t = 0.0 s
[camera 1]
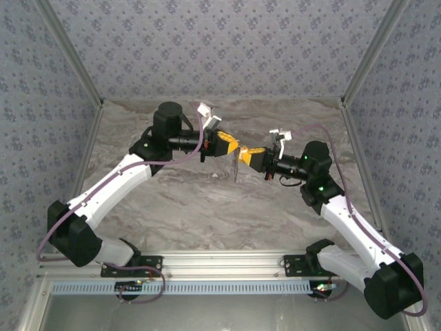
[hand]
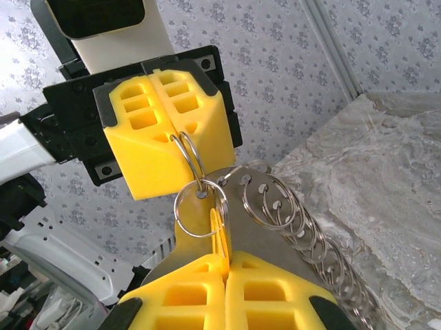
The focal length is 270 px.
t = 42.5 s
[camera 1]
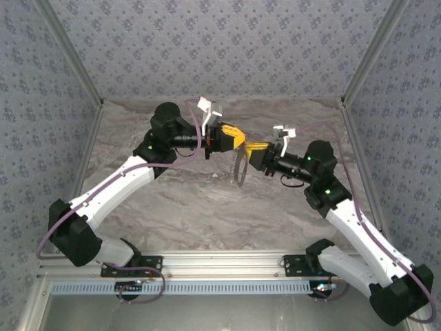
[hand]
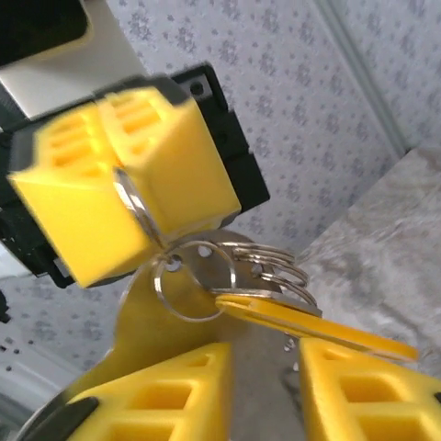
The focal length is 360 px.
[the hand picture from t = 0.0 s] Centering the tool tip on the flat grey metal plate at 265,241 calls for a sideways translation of 16 millimetres right.
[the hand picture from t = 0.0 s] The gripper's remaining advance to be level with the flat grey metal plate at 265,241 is 12 millimetres.
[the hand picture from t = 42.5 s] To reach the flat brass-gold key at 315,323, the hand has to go right.
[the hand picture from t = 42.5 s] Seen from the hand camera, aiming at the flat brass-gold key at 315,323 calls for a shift up.
